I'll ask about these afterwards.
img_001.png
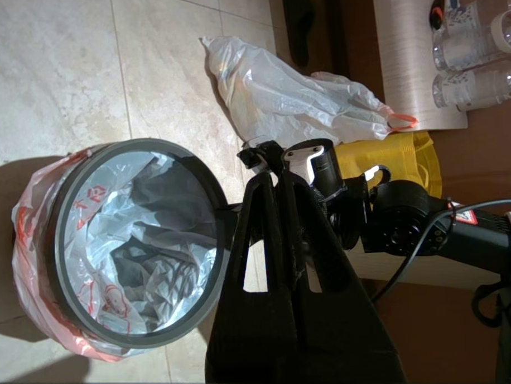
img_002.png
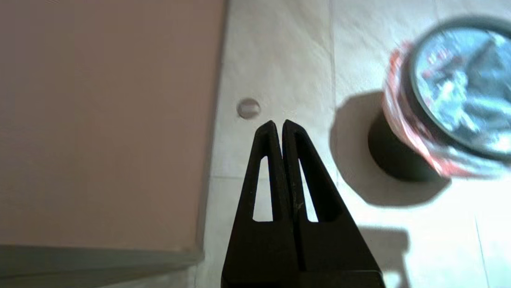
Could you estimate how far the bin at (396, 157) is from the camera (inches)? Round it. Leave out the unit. 24
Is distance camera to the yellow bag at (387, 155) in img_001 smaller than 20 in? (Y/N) N
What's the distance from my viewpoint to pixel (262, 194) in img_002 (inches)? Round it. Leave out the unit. 30
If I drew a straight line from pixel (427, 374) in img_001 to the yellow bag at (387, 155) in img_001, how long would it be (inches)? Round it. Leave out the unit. 32
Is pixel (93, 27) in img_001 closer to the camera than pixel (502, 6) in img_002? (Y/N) Y
